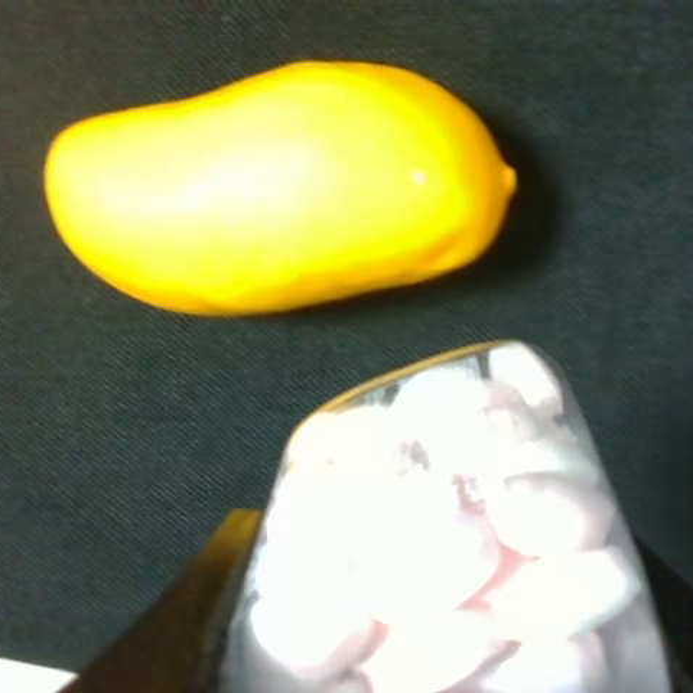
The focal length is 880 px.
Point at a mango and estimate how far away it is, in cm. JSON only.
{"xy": [303, 184], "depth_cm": 21.8}
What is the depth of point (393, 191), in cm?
21.8
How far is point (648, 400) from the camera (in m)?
0.27
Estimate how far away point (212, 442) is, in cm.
28.7
